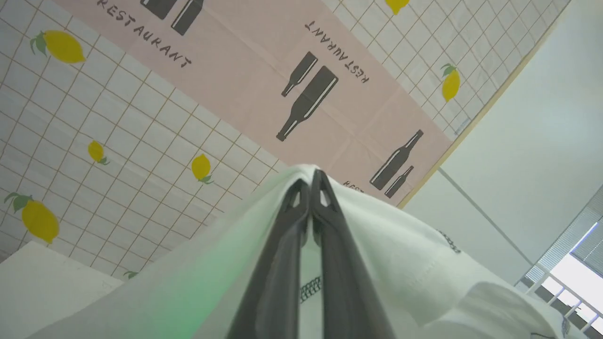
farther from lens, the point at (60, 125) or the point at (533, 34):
The point at (533, 34).
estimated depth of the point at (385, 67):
525 millimetres.
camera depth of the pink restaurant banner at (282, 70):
496 millimetres.
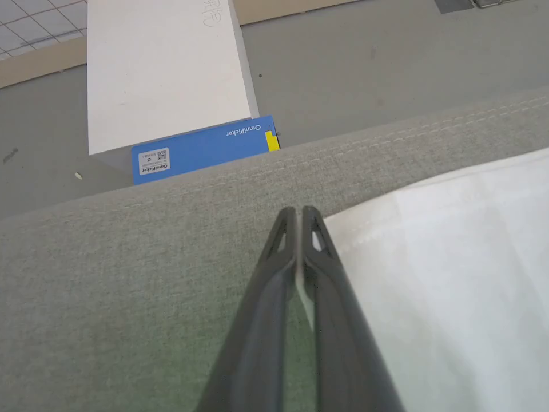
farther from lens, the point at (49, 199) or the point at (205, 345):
The point at (49, 199).
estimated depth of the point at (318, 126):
525 millimetres.
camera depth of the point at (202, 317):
119 millimetres.
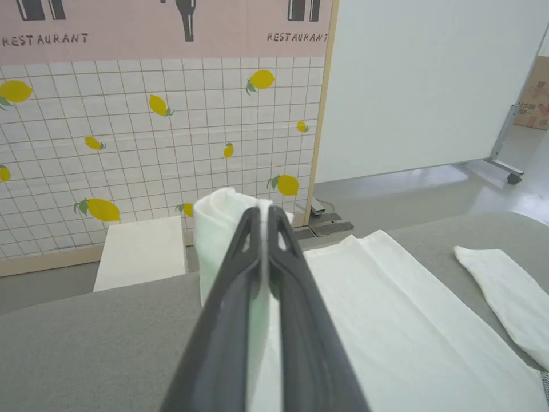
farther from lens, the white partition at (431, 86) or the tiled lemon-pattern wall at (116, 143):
The white partition.
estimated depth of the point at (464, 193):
1430 millimetres.
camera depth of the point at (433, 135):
1359 millimetres.
